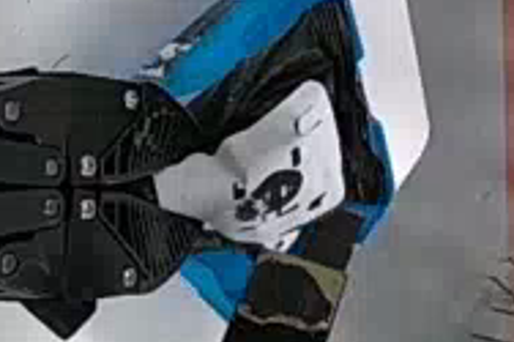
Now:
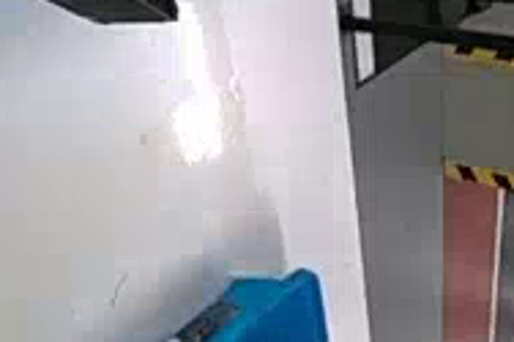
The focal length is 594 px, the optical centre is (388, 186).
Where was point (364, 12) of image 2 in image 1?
out of view
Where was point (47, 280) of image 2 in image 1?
out of view
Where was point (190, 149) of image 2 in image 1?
out of view
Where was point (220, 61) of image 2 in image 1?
out of view
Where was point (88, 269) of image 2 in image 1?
out of view
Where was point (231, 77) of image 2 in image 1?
out of view
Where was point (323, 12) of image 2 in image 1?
out of view
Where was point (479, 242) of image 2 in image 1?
out of view
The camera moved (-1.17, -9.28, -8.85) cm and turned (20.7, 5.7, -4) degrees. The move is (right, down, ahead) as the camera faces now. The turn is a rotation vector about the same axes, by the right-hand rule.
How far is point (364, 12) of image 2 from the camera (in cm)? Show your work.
Same point in image 1: out of view, so can't triangulate
Estimated depth ≈ 203.8 cm
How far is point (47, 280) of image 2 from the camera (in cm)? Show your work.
Same point in image 1: out of view, so can't triangulate
Estimated depth ≈ 40.7 cm
